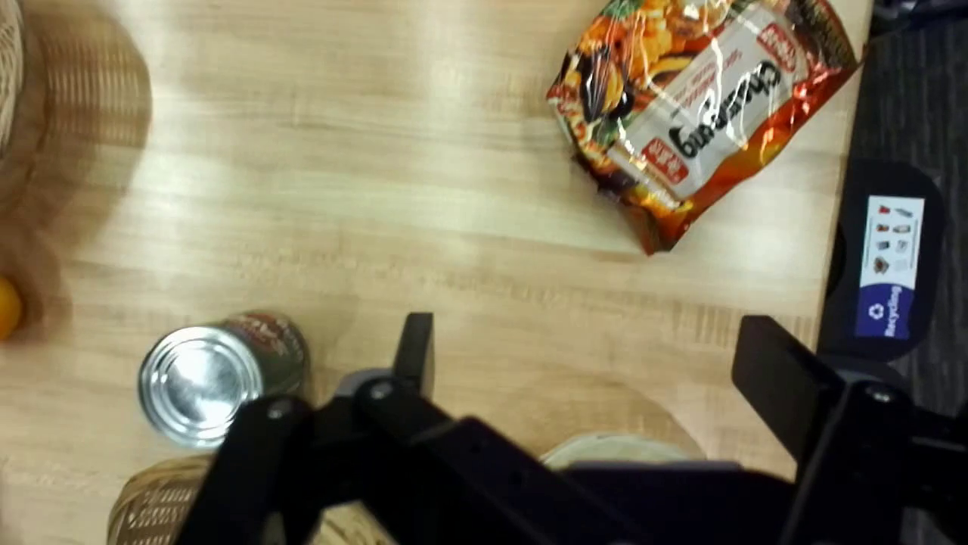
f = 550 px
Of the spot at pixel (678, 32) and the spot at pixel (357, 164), the spot at pixel (678, 32) is higher.
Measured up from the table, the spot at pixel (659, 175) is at 3.1 centimetres.
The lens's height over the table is 36.0 centimetres.
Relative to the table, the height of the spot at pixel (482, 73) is 0.0 centimetres.
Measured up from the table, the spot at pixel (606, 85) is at 4.0 centimetres.
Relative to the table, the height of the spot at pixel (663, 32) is 4.1 centimetres.
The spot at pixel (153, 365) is 8.0 centimetres above the table.
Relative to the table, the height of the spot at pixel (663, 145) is 3.9 centimetres.
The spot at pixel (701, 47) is 4.1 centimetres above the table.
